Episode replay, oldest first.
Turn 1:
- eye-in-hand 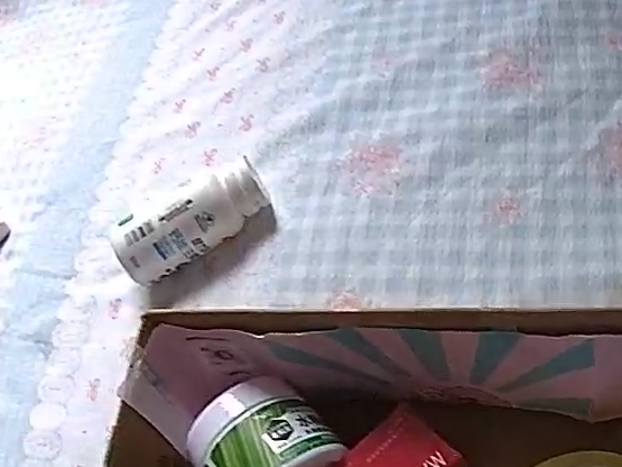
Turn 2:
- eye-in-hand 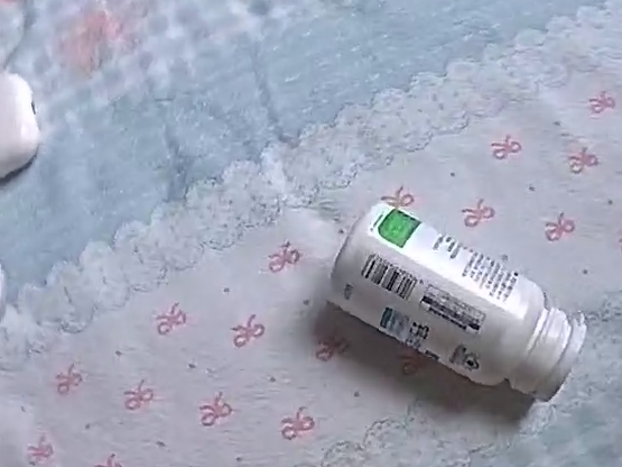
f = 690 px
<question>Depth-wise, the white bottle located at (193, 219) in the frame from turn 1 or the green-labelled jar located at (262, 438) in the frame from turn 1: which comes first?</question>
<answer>The green-labelled jar</answer>
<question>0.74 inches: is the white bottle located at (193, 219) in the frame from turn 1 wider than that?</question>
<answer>Yes</answer>
